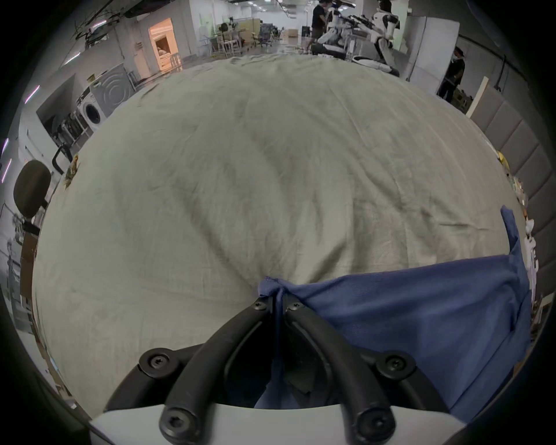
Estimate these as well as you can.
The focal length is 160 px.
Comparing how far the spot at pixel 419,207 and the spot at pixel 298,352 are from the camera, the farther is the spot at pixel 419,207.
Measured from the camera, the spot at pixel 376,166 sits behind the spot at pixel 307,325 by 0.060 m.
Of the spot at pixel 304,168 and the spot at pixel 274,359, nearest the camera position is the spot at pixel 274,359.
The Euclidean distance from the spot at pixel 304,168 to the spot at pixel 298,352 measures 0.125 m.
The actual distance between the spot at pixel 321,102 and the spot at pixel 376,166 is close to 0.128 m.
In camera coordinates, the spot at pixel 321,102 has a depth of 0.183 m.
